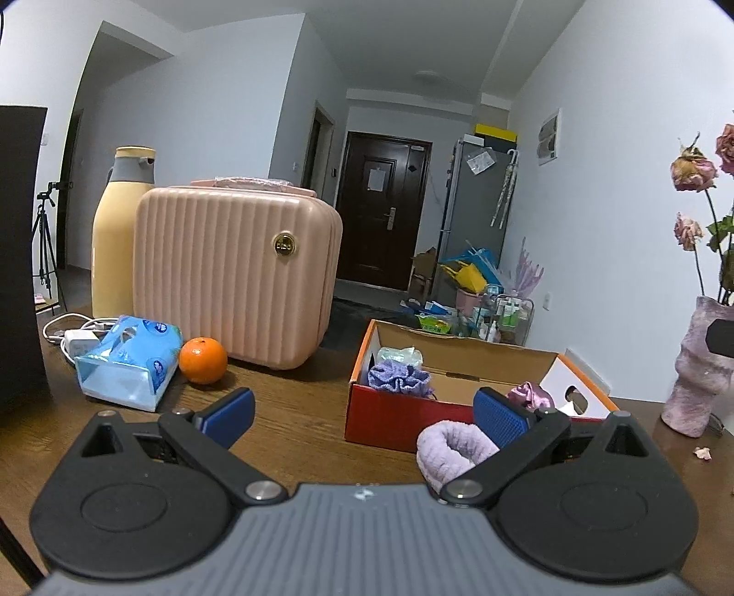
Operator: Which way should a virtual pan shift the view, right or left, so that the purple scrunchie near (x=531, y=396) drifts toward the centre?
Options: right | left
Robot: right
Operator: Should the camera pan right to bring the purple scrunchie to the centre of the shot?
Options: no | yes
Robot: yes
